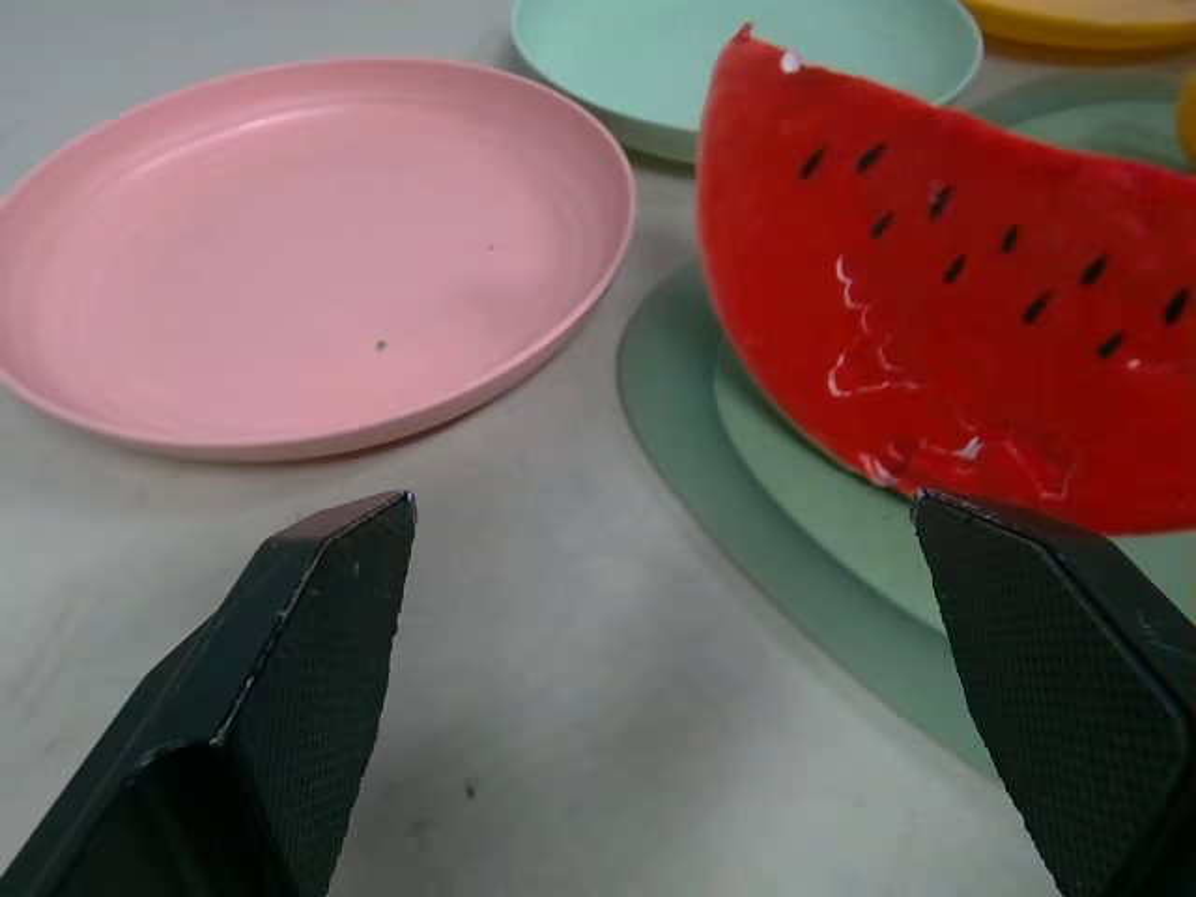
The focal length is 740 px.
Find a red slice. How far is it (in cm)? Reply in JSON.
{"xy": [957, 298], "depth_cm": 15.2}
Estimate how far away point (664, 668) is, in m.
0.159
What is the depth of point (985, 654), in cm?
8.4
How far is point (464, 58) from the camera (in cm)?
32.8
